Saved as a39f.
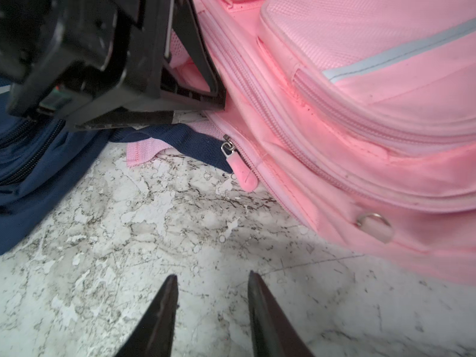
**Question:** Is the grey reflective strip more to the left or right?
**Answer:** right

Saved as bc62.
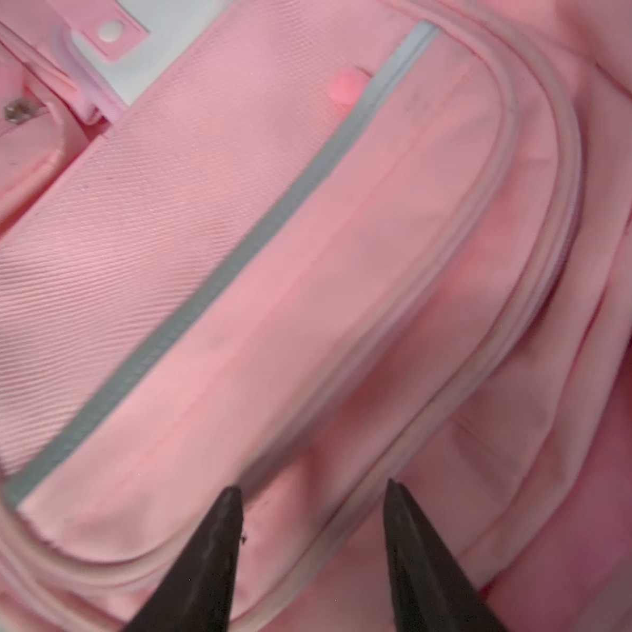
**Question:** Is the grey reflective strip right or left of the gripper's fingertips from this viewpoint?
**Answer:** left

